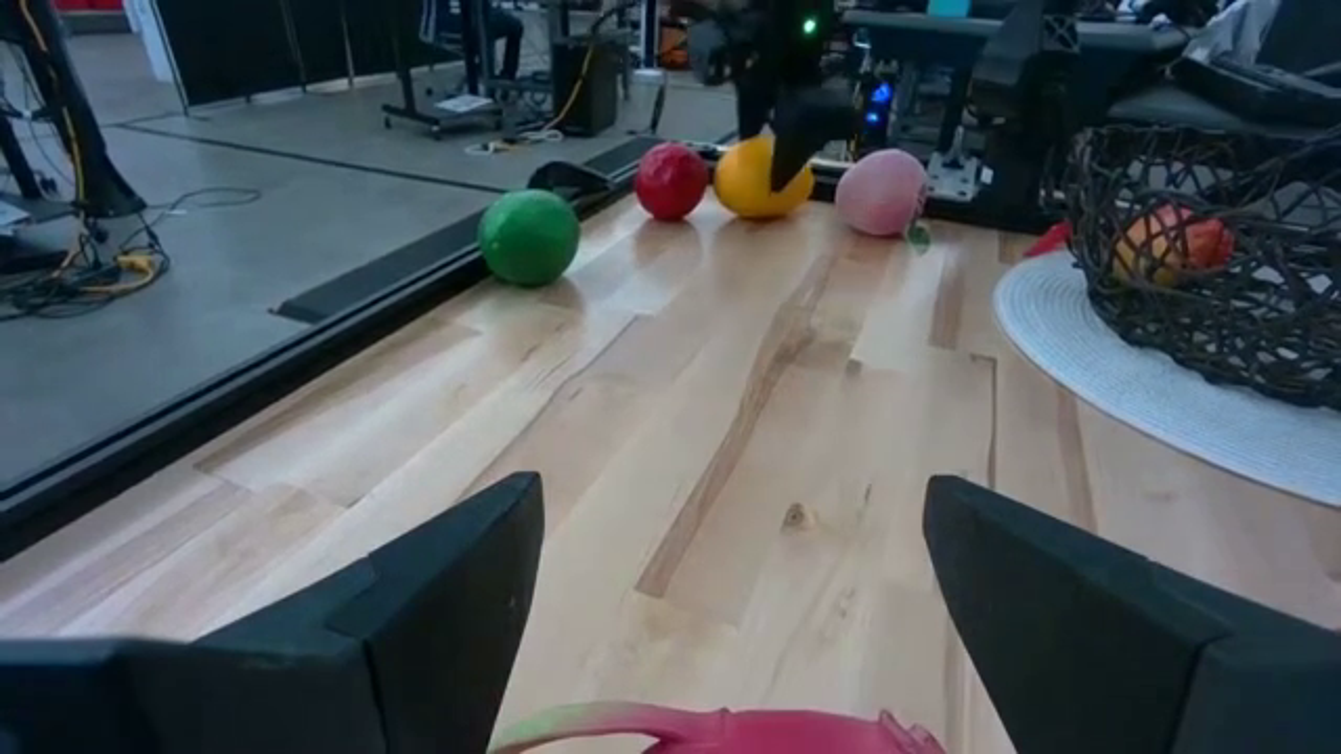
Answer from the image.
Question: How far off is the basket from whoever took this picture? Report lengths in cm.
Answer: roughly 38.2 cm

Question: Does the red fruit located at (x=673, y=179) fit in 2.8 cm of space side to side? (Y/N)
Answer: N

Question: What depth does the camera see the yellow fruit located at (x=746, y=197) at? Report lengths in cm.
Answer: roughly 62.3 cm

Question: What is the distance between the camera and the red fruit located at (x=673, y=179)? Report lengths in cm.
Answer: roughly 60.4 cm

